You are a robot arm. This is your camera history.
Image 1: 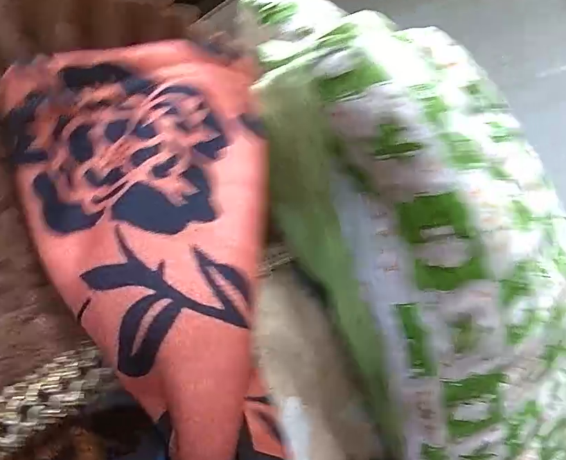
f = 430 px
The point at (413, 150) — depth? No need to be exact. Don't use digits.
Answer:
Seventeen centimetres
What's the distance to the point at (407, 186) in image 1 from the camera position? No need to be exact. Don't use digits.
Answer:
Eighteen centimetres
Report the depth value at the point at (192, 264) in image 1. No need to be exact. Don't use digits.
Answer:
Ten centimetres
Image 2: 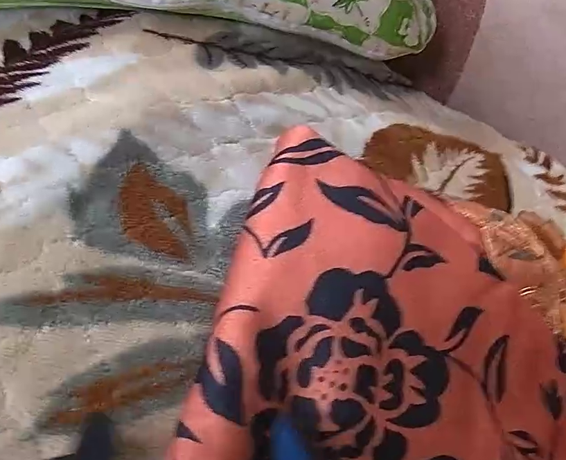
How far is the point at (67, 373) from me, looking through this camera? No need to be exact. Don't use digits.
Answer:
Twelve centimetres
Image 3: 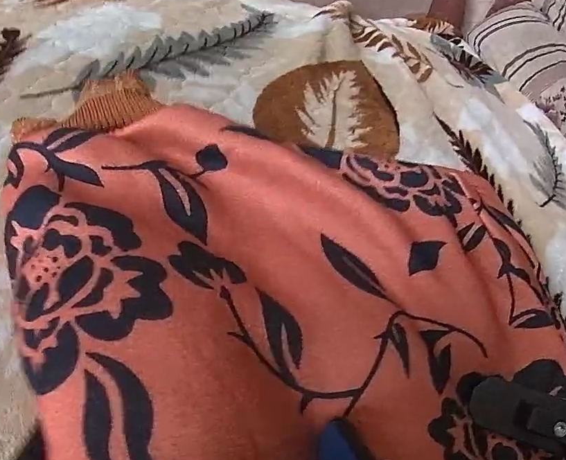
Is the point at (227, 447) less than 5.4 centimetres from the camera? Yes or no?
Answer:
No
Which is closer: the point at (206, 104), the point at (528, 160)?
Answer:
The point at (206, 104)
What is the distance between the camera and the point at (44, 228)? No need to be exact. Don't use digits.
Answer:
Eleven centimetres
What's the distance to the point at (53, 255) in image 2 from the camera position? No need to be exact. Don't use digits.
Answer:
Fourteen centimetres
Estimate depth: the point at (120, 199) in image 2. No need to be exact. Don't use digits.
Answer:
Seventeen centimetres
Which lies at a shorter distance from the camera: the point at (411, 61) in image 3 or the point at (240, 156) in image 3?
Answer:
The point at (240, 156) in image 3
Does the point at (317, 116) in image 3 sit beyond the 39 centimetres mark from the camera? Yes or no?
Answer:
No
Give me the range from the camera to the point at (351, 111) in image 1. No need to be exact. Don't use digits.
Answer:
Eighteen centimetres
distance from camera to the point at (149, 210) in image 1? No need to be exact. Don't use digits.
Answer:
Eleven centimetres
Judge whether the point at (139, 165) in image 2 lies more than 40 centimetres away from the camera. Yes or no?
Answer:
No
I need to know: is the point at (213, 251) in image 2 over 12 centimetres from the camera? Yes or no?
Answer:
Yes
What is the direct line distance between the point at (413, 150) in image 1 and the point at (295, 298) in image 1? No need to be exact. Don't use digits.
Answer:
Eight centimetres
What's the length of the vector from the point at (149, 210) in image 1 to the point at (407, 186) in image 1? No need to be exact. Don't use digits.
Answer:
Eleven centimetres
